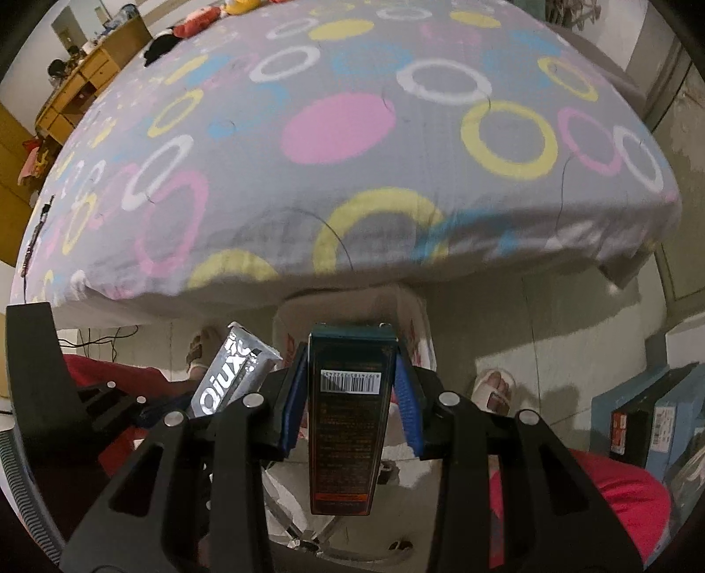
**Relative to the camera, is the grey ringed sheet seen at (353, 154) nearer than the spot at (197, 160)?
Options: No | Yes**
Yes

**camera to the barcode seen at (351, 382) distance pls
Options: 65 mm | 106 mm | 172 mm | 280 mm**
106 mm

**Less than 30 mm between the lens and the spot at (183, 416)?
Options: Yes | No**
No

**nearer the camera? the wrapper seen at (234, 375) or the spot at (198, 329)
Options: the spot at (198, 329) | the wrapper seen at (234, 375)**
the wrapper seen at (234, 375)

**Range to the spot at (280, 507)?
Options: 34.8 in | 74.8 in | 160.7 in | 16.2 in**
16.2 in

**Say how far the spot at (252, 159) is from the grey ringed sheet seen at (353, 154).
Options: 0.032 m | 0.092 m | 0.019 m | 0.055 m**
0.092 m

